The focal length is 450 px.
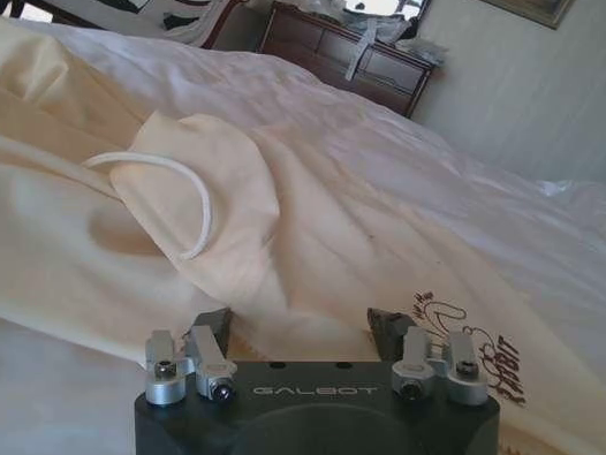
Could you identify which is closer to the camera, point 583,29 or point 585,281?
point 585,281

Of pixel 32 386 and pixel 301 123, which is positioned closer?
pixel 32 386

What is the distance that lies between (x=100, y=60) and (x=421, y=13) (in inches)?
123.36

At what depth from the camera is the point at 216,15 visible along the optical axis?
291.0cm

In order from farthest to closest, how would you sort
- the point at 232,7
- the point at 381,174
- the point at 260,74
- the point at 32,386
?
the point at 232,7 → the point at 260,74 → the point at 381,174 → the point at 32,386

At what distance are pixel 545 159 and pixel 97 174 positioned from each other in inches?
143.60

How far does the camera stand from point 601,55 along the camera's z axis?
306.7 centimetres

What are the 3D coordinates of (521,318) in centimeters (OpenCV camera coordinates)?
(15.0, 6.3, 32.0)

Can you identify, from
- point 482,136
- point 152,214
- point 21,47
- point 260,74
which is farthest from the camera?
point 482,136

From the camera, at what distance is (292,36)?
3080mm

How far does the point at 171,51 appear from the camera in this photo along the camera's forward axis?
2.891 feet

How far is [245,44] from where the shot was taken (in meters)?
3.313

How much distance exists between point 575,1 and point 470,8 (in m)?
0.641

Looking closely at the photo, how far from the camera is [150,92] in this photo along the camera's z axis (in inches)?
22.60

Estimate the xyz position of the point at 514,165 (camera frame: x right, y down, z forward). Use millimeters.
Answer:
(1552, -460, 3388)

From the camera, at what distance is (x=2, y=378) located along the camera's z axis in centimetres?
16.9

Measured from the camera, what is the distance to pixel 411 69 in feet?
9.665

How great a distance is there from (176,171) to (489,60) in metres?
3.514

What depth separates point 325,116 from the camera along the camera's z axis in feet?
2.982

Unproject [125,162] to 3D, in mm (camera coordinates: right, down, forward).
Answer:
(-94, -34, 231)

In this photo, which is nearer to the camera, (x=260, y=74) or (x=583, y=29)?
(x=260, y=74)

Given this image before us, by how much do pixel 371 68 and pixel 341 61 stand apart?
0.208m

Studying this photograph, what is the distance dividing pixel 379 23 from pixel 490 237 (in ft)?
8.906
